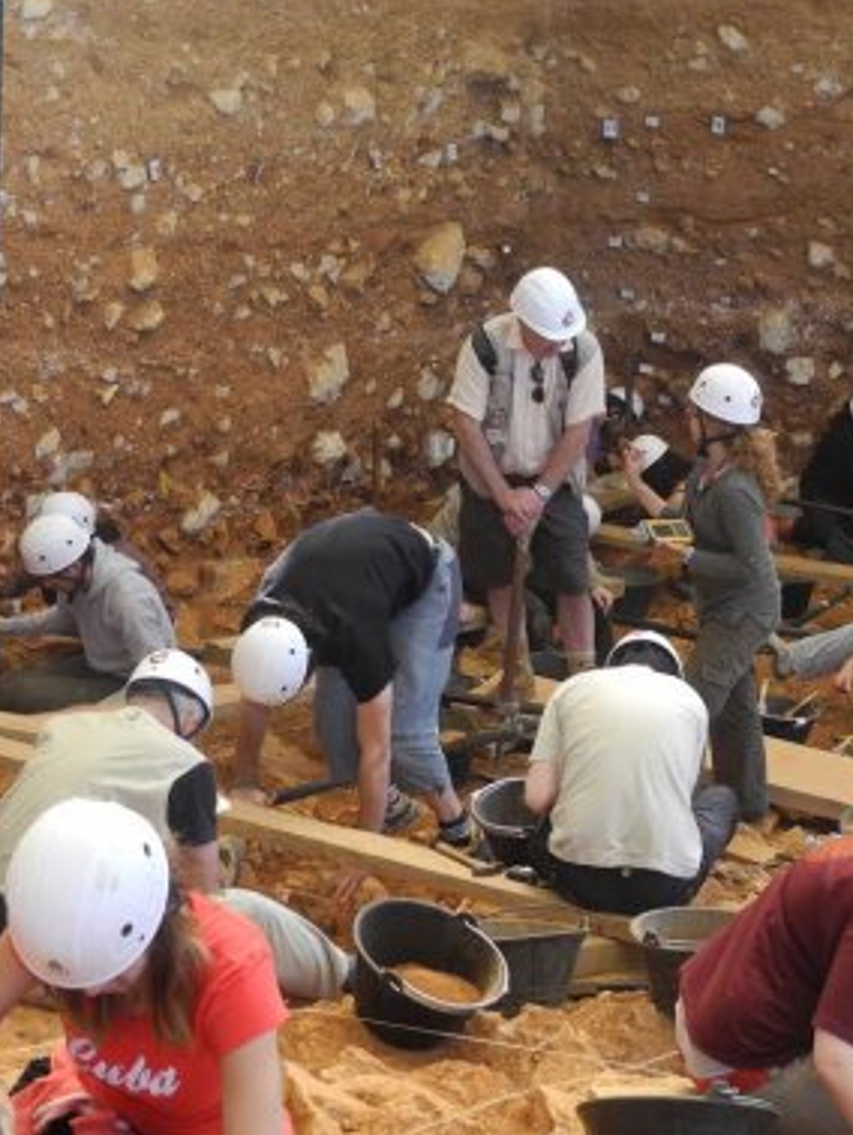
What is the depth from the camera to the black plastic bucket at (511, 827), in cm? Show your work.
Opposite edges: (507, 777), (507, 867)
Real size parallel to the image plane: about 30.0 cm
Apparent size = 867 - 777 = 90 px
Focal length: about 2220 px
Distance = focal length * real size / apparent size = 2220 * 30.0 / 90 = 740.0 cm
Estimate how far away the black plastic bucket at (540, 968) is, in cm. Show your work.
Opposite edges: (484, 933), (587, 933)
Real size parallel to the image plane: about 29.6 cm
Apparent size = 587 - 484 = 103 px
Distance = focal length * real size / apparent size = 2220 * 29.6 / 103 = 638.0 cm
